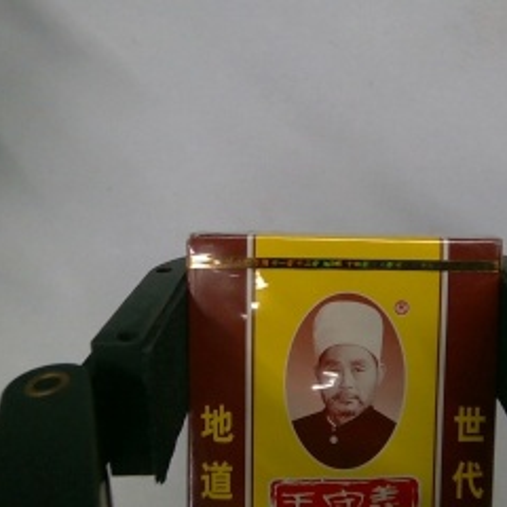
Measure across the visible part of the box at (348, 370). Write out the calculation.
Actual span ≈ 5.6 cm
Edges: (191, 370), (495, 370)
Span in the image = 495 - 191 = 304 px
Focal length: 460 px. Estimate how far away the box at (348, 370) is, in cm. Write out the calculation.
Depth = focal length * actual span / span in the image = 460 * 5.6 / 304 = 8.5 cm
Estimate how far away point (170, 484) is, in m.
0.13
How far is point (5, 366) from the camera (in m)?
0.15
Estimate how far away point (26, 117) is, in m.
0.18
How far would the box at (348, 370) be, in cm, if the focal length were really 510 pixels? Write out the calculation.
Depth = focal length * actual span / span in the image = 510 * 5.6 / 304 = 9.4 cm
